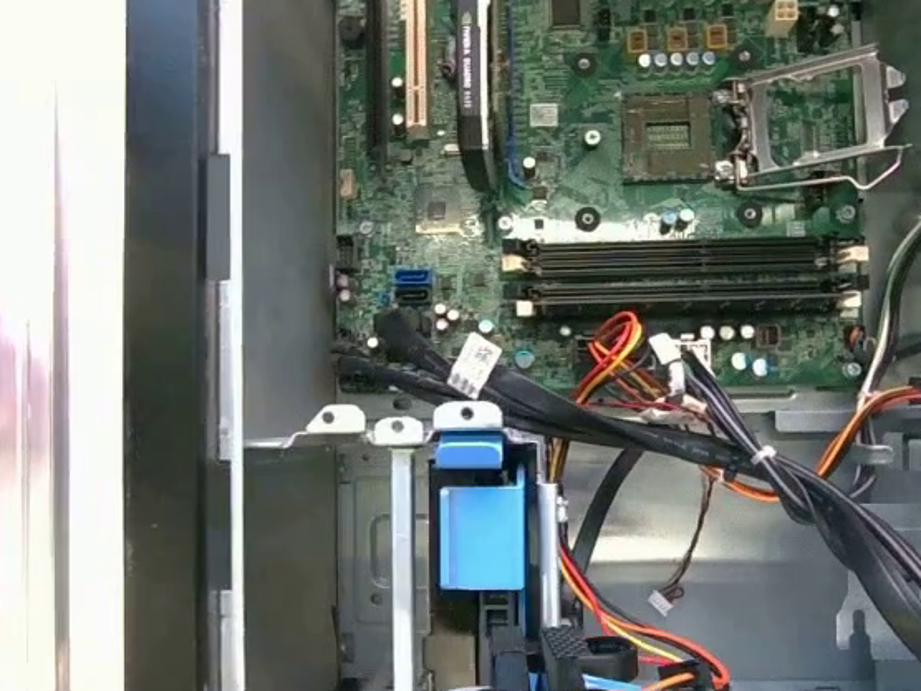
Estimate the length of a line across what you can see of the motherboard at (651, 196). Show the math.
Physical size ≈ 24.1 cm
Edges: (338, 196), (858, 196)
Size in the image = 858 - 338 = 520 px
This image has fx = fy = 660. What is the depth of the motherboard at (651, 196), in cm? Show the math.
Depth = focal length * physical size / size in the image = 660 * 24.1 / 520 = 30.6 cm
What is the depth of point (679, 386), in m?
0.25
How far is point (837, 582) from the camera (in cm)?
31.1
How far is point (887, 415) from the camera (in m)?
0.27
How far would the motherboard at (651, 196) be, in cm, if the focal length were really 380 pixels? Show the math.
Depth = focal length * physical size / size in the image = 380 * 24.1 / 520 = 17.6 cm
